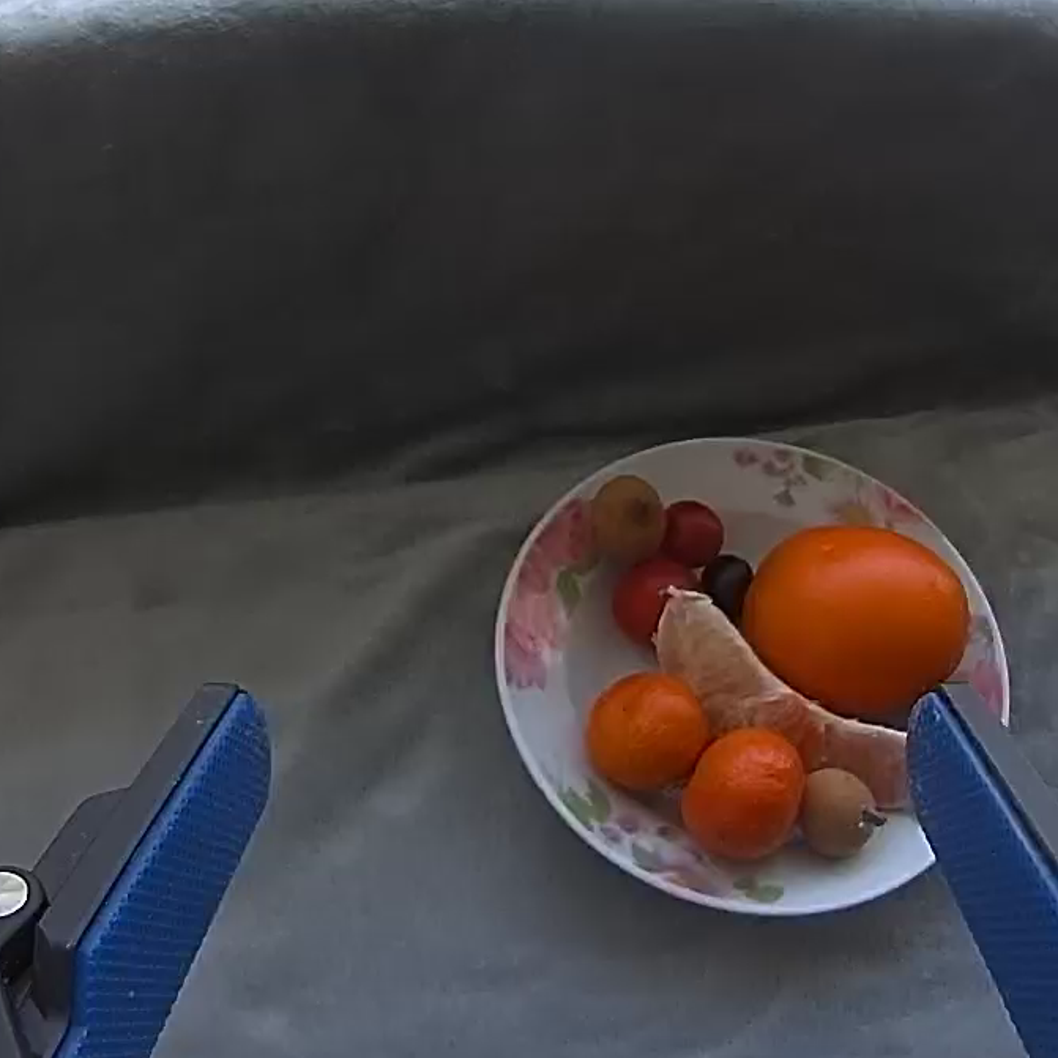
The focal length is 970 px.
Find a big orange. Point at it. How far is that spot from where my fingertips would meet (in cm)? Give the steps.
Where the fingertips would meet: at (585, 685), depth ≈ 13.1 cm
Big orange: at (856, 614), depth ≈ 29.6 cm
Ahead = object depth − fingertip depth = 29.6 − 13.1 = 16.5 cm
Right of the fingertips ≈ 8.6 cm
Down from the fingertips ≈ 2.2 cm
Distance = √(ahead² + right² + down²) = √(16.5² + 8.6² + 2.2²) = 18.7 cm
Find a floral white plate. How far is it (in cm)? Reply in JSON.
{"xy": [558, 650], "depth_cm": 32.0}
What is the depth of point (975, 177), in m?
0.356
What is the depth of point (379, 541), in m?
0.360
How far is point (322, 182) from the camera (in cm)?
29.1
